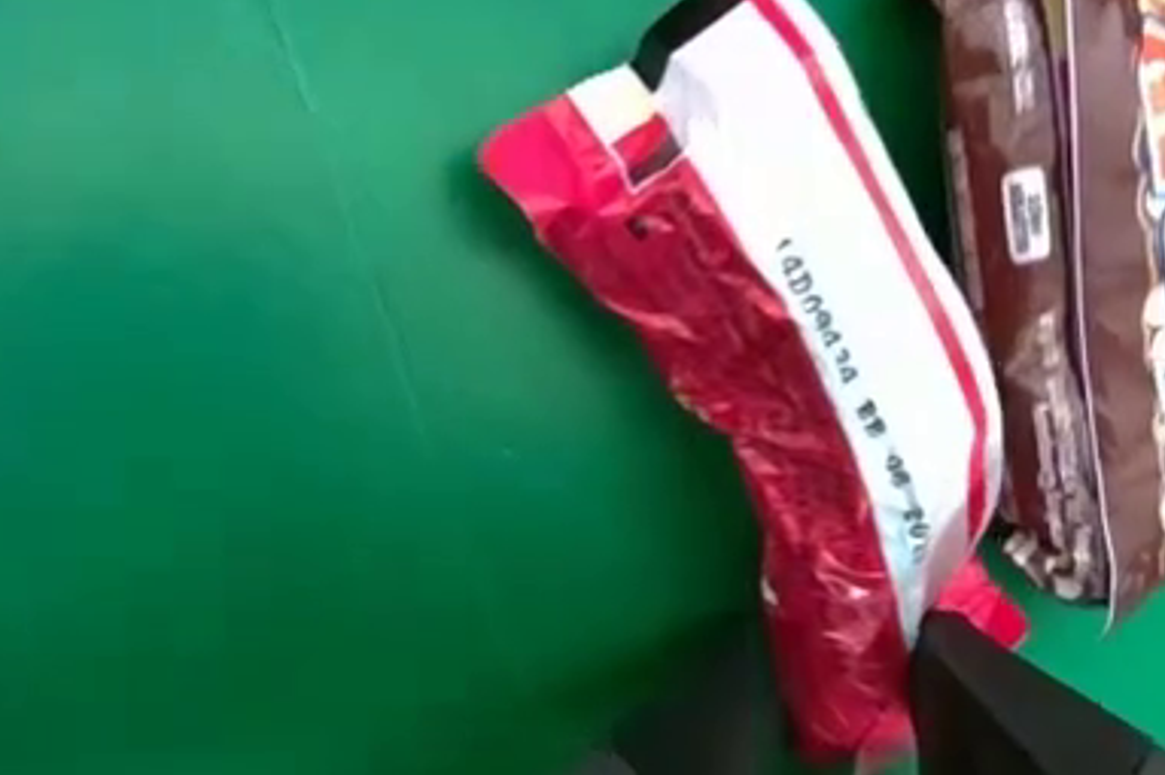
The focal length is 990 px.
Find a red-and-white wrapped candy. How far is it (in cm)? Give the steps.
Location: (783, 408)
Edge pixels: (632, 56), (932, 606)
Span in pixels = sqrt((932 - 632)^2 + (606 - 56)^2) = 626 px
Real span ≈ 5.9 cm
Depth = focal length * real span / span in pixels = 990 * 5.9 / 626 = 9.3 cm
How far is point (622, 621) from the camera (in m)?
0.105
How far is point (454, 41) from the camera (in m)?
0.090
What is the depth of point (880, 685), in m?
0.101
